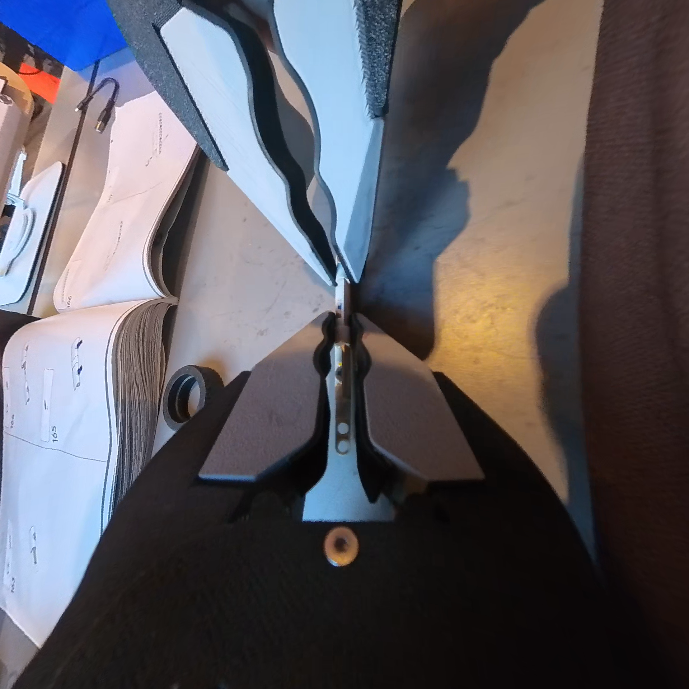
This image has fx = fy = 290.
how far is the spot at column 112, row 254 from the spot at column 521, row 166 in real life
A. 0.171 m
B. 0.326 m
B.
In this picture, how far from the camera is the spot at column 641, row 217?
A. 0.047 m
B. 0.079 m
B.
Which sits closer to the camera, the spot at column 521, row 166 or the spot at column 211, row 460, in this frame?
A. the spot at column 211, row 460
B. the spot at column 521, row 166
A.
